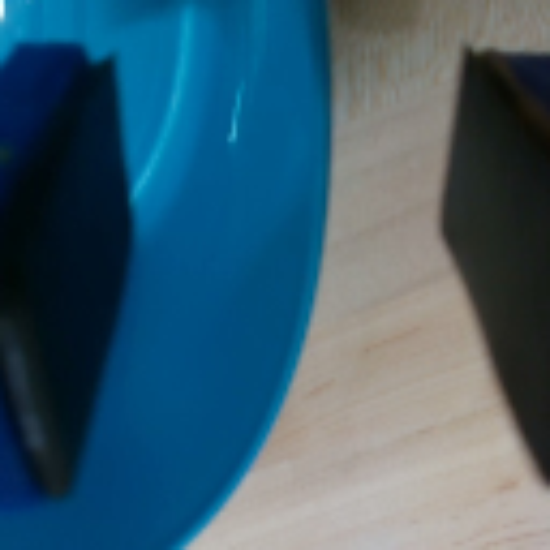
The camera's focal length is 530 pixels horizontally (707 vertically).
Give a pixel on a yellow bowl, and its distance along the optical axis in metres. I can't see the yellow bowl here.
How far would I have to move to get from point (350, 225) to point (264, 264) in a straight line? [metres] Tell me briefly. Point (350, 225) and point (264, 264) sit about 0.045 m from each other.
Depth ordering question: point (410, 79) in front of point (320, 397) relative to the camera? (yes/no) yes
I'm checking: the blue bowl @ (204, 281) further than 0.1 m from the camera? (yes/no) no
